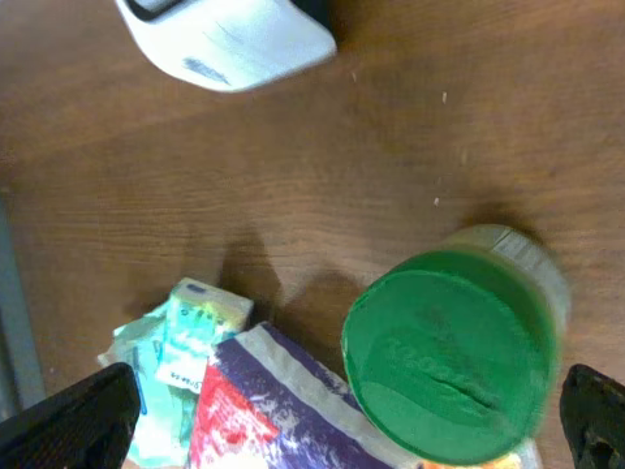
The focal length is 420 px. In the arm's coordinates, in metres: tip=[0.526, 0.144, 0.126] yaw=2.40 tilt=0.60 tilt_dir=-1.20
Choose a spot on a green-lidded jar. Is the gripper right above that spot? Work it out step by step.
Green-lidded jar: at (456, 325)
Where the gripper would land: (414, 326)
Error right in the picture ≈ 0.013 m
Error up in the picture ≈ 0.004 m
Picture right, in the arm's axes = (cos(yaw), sin(yaw)) = (cos(2.40), sin(2.40)) = (-0.737, 0.675)
Picture up, in the arm's axes = (-sin(yaw), cos(yaw)) = (-0.675, -0.737)
Move = error right × picture right + error up × picture up = 0.013 × (-0.737, 0.675) + 0.004 × (-0.675, -0.737) = (-0.012, 0.006) m
Goal = tip + move = (0.526, 0.144) + (-0.012, 0.006) = (0.514, 0.150) m
Distance to move = √((-0.012)² + 0.006²) = 0.013 m
Lined up (within 0.02 m)? 0.013 < 0.02, so yes
